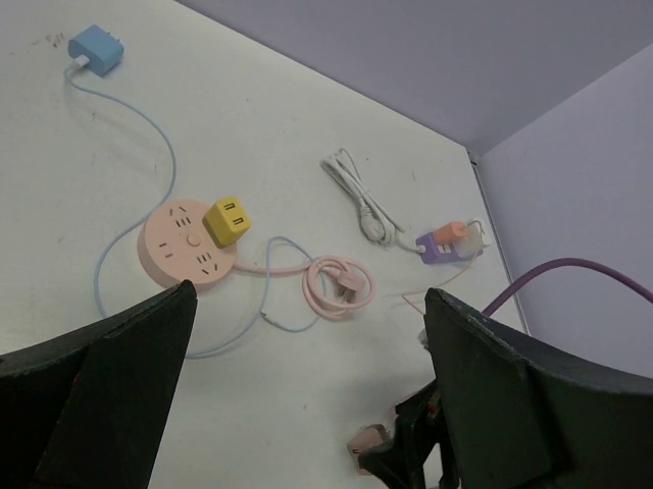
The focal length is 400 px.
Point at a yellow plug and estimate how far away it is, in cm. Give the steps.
Pixel: (225, 221)
Opposite edges: (215, 203), (237, 239)
Size in pixels = sqrt((237 - 215)^2 + (239 - 203)^2) = 42 px
Actual size ≈ 4.3 cm
Distance from the camera = focal length * actual size / size in pixels = 400 * 4.3 / 42 = 41.0 cm
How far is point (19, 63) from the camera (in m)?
0.425
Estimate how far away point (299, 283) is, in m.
0.527
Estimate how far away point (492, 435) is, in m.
0.089
